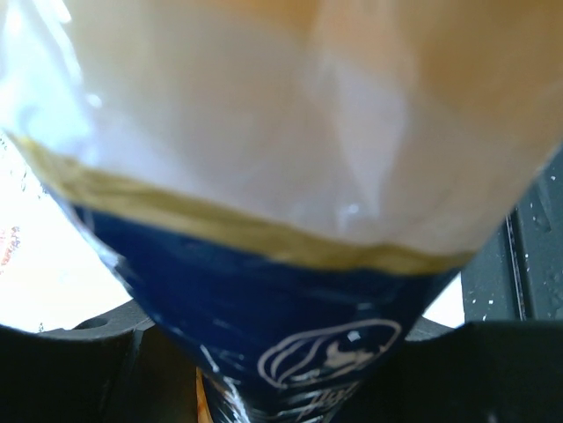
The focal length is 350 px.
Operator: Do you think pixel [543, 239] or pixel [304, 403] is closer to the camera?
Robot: Pixel [304, 403]
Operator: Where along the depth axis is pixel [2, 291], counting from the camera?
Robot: 27.5 centimeters
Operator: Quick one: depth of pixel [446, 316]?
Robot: 21.1 centimeters
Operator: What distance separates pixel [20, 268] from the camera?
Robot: 27.9 centimeters
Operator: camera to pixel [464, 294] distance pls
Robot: 21.6 centimeters
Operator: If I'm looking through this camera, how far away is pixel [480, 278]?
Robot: 21.8 centimeters
